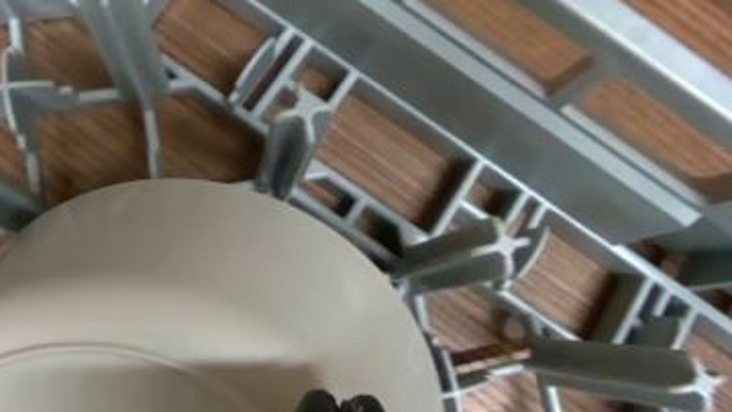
Prompt: How far does pixel column 712, row 321 lie from the point of view of this shot? Report lengths in cm.
Response: 23cm.

Prompt: Need to know the nearer one: pixel column 56, row 103 or pixel column 404, row 141.
Response: Pixel column 56, row 103.

Prompt: Pixel column 633, row 280 is how far from the camera? Report lengths in cm.
Response: 24cm.

Prompt: Does pixel column 62, row 21 sit beyond the 10cm mark from the camera? Reply YES or NO.
Response: YES.

Prompt: Depth to pixel column 559, row 288, please. Report lengths in cm.
Response: 24cm.

Prompt: How far off is pixel column 317, row 72 from whoever took this picture? Report lengths in cm.
Response: 23cm.

